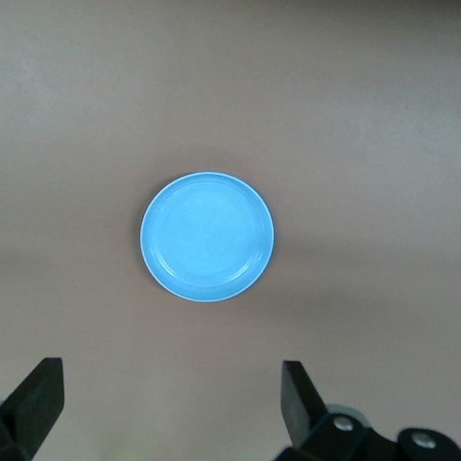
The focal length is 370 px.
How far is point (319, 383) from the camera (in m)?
0.636
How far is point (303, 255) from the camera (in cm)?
58.6
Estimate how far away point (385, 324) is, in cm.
62.0
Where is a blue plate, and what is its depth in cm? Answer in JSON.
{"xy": [207, 232], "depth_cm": 56.3}
